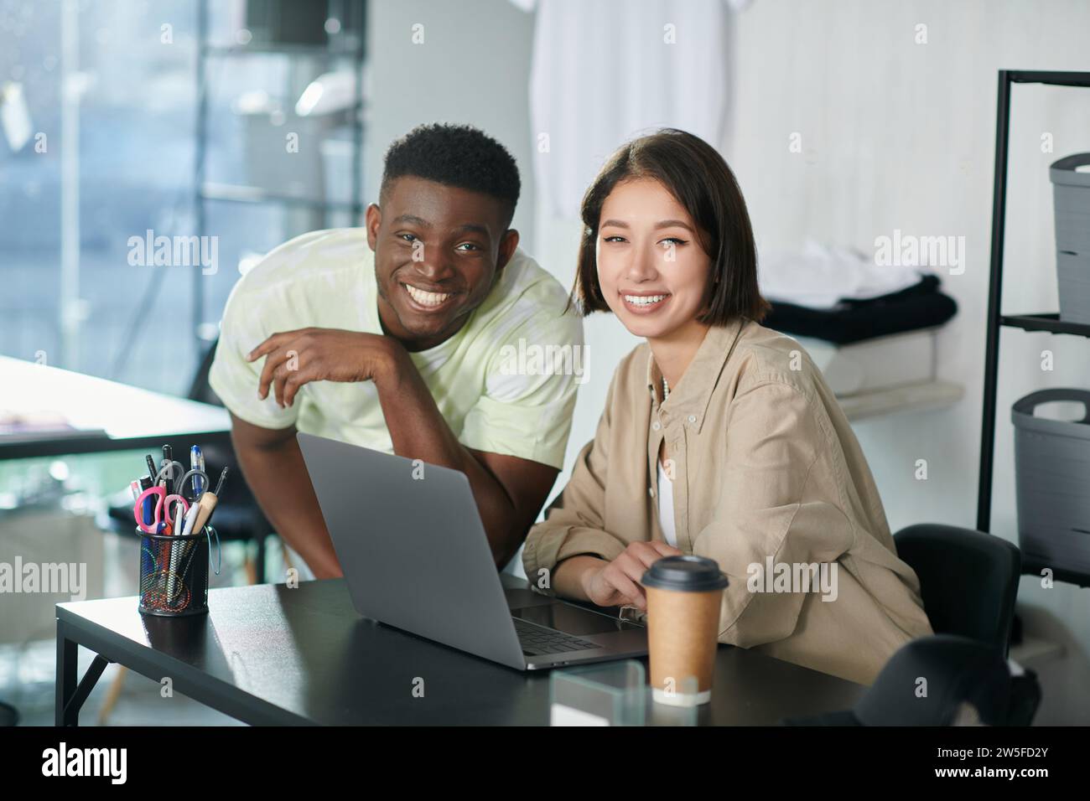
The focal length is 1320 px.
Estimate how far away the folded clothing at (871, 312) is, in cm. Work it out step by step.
Opposite edges: (771, 328), (955, 299)
Real size ≈ 37.4 cm
Size in the image = √((955 − 771)² + (328 − 299)²) = 186 px
Distance from the camera = focal length × real size ÷ size in the image = 1320 × 37.4 ÷ 186 = 265.4 cm
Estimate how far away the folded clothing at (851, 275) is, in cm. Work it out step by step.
Opposite edges: (760, 258), (913, 286)
Real size ≈ 32.1 cm
Size in the image = √((913 − 760)² + (286 − 258)²) = 156 px
Distance from the camera = focal length × real size ÷ size in the image = 1320 × 32.1 ÷ 156 = 271.6 cm
